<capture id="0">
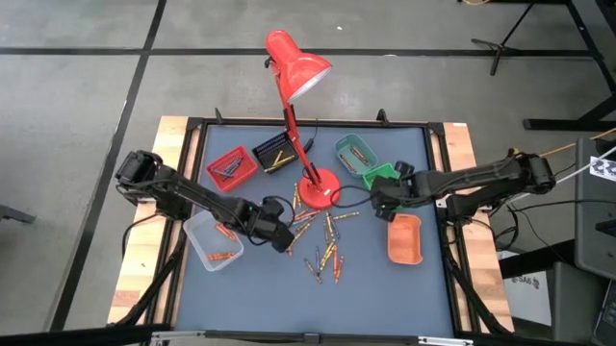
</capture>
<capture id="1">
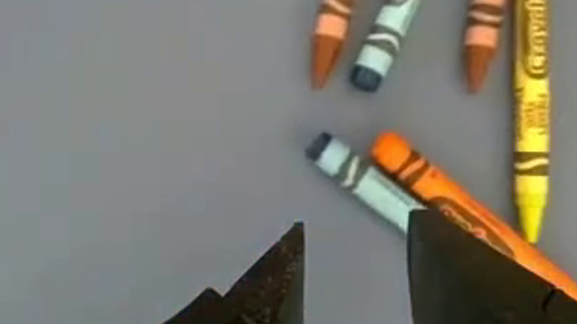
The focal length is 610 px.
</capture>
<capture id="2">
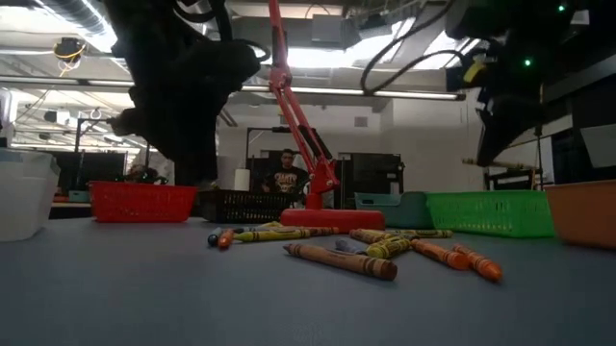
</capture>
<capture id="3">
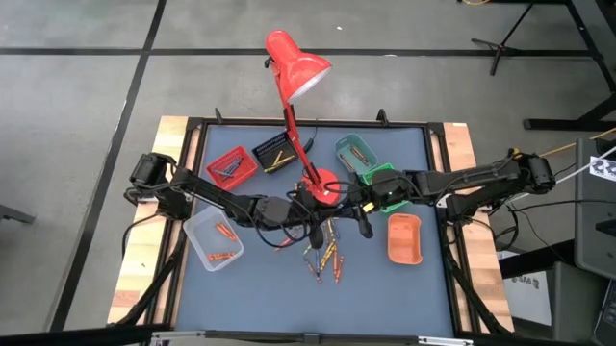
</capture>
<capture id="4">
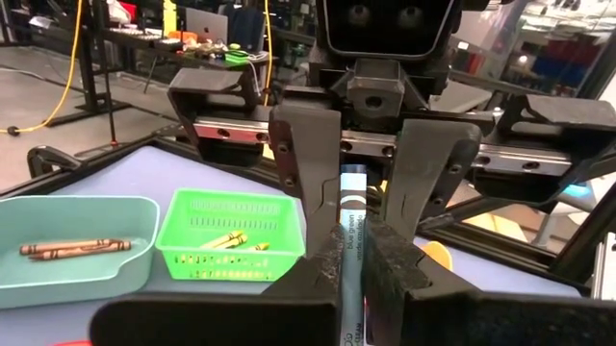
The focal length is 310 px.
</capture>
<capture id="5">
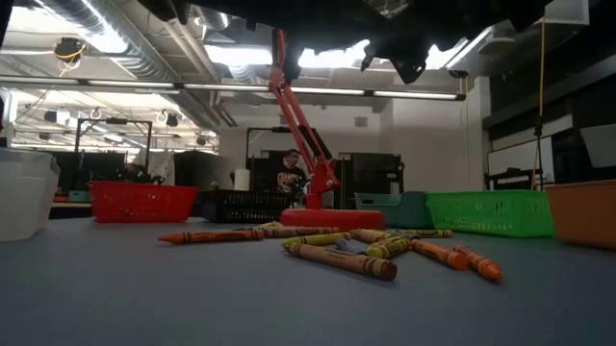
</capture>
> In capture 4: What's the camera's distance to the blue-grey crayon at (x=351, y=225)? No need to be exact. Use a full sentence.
The depth of the blue-grey crayon at (x=351, y=225) is 97 millimetres.
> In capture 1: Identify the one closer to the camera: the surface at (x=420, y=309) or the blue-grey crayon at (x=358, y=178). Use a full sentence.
When the surface at (x=420, y=309) and the blue-grey crayon at (x=358, y=178) are compared by distance to the camera, the closer is the surface at (x=420, y=309).
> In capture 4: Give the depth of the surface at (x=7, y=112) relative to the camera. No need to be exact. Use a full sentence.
The surface at (x=7, y=112) has a depth from the camera of 2334 millimetres.
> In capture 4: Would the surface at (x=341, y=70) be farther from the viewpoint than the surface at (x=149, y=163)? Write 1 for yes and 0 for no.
0
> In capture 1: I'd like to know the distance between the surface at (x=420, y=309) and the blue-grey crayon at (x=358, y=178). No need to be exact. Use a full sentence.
Measured in 3D, the distance from the surface at (x=420, y=309) to the blue-grey crayon at (x=358, y=178) is 64 millimetres.
